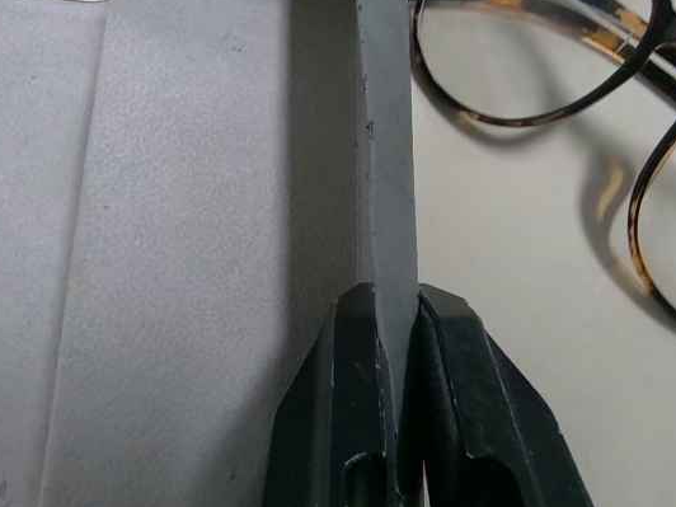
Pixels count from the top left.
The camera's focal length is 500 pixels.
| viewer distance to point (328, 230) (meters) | 0.114 |
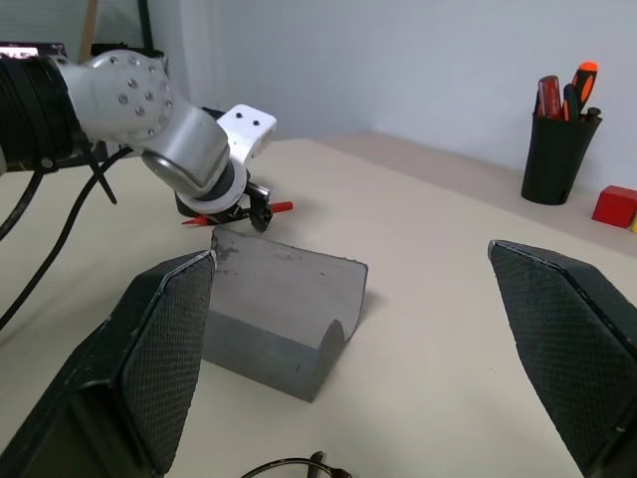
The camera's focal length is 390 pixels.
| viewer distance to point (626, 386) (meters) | 0.058 |
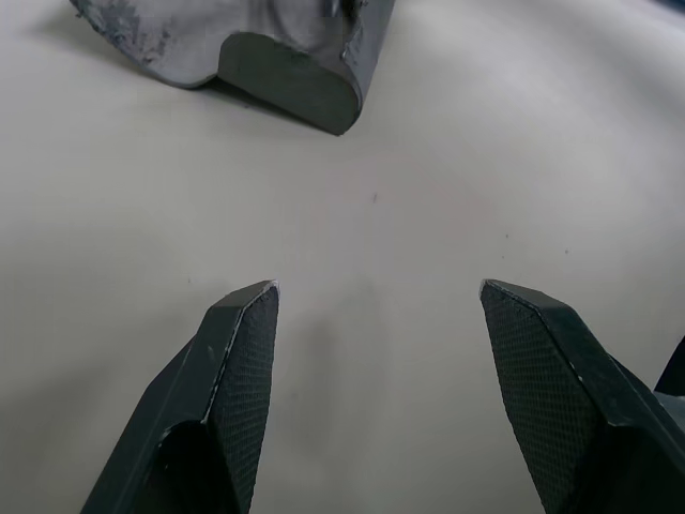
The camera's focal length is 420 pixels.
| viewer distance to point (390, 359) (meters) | 0.142 |
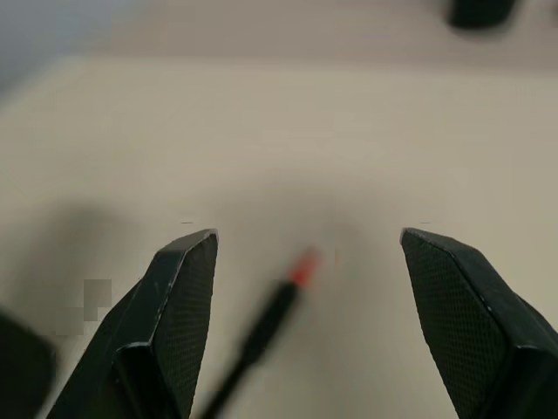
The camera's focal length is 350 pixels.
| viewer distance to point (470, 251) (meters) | 0.076 |
